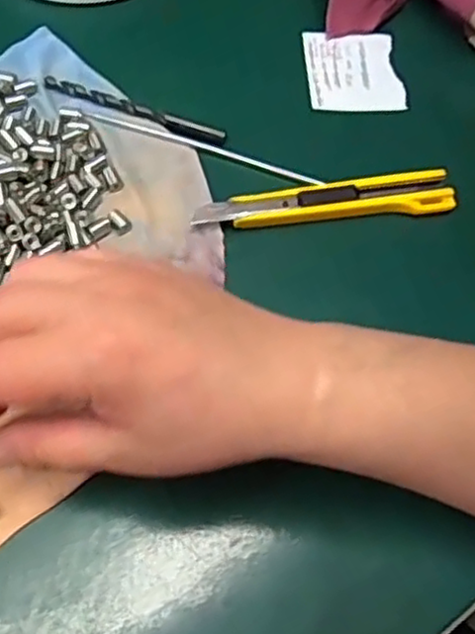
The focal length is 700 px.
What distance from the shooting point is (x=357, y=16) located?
16.87 inches

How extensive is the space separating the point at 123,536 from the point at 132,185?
17.5 centimetres

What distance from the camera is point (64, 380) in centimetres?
21.6

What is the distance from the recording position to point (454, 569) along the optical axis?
277 millimetres

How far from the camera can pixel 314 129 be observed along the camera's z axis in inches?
18.80

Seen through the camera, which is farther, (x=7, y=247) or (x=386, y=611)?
(x=7, y=247)

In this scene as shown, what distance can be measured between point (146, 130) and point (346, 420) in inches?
8.13

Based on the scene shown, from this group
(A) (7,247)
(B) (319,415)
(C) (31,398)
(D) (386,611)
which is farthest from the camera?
(A) (7,247)

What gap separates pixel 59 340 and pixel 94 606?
0.364ft

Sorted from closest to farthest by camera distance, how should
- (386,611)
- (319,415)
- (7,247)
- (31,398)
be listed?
(31,398) → (319,415) → (386,611) → (7,247)

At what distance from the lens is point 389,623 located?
270 mm

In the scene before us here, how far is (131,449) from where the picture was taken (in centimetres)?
23.6

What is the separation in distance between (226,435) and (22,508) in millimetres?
100

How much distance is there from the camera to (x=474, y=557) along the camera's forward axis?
0.917 ft

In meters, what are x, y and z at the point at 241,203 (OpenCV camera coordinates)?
(0.001, -0.056, 0.354)

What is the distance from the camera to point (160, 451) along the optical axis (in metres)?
0.23

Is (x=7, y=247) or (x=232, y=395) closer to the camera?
(x=232, y=395)

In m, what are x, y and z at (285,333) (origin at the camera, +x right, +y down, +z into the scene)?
(0.016, 0.006, 0.251)

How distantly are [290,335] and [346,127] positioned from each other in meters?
0.25

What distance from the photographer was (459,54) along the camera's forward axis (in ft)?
1.44

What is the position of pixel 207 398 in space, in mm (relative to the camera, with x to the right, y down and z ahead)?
(-10, 26, 224)

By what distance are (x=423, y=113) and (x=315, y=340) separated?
0.24 metres
